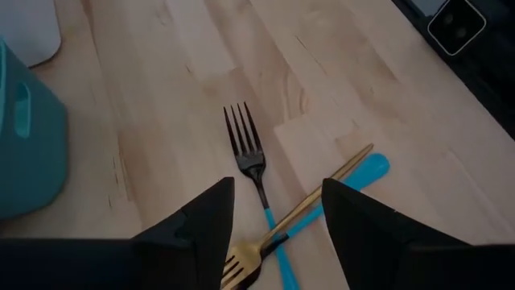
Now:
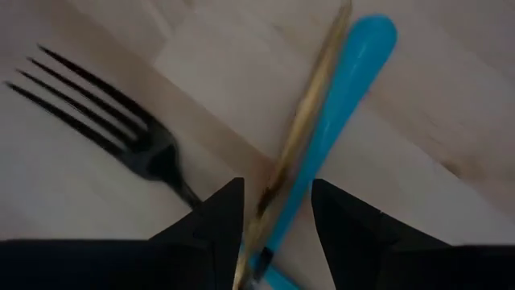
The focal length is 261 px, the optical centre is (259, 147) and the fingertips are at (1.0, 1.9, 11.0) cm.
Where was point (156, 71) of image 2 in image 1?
[274, 132]
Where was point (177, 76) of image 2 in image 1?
[281, 138]
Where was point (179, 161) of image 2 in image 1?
[262, 174]
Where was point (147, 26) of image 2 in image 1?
[279, 113]
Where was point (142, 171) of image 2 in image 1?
[242, 170]
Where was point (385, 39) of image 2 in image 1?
[383, 167]
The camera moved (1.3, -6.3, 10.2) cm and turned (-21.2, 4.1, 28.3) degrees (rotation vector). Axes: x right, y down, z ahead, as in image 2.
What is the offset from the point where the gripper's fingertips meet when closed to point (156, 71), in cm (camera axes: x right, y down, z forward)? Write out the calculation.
Match in image 1: (274, 132)
Lens distortion: small
Corrected for the turn = (274, 132) rotated by (21.2, -4.1, -28.3) degrees = (221, 31)
Parallax in x = 221 − 156 = 65 px
Pixels from centre = 221 − 259 = -38 px
Depth = (focal length × move right − pixels from centre × move ahead) / parallax = (261 × 1.3 − (-38) × 10.2) / 65 = (339.3 − (-387.6)) / 65 = 726.9 / 65 = 11.2 cm
Right of the camera = (x − centre x) × depth / focal length = (156 − 259) × 11.2 / 261 = -4.4 cm
Down from the camera = (y − centre y) × depth / focal length = (71 − 147) × 11.2 / 261 = -3.3 cm
Offset = (right, down, depth) − fingertips = (-4.4, -3.3, 11.2) − (1.0, 1.9, 11.0) = (-5.4, -5.2, 0.2) cm
Is that point where the fingertips would close? no
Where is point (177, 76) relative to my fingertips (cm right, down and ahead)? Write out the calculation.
Match in image 1: (281, 138)
Lens distortion: small
Corrected for the turn = (281, 138) rotated by (21.2, -4.1, -28.3) degrees = (231, 34)
Parallax in x = 231 − 177 = 54 px
Pixels from centre = 231 − 259 = -28 px
Depth = (focal length × move right − pixels from centre × move ahead) / parallax = (261 × 1.3 − (-28) × 10.2) / 54 = (339.3 − (-285.6)) / 54 = 624.9 / 54 = 11.6 cm
Right of the camera = (x − centre x) × depth / focal length = (177 − 259) × 11.6 / 261 = -3.6 cm
Down from the camera = (y − centre y) × depth / focal length = (76 − 147) × 11.6 / 261 = -3.2 cm
Offset = (right, down, depth) − fingertips = (-3.6, -3.2, 11.6) − (1.0, 1.9, 11.0) = (-4.6, -5.1, 0.6) cm
Is that point where the fingertips would close? no
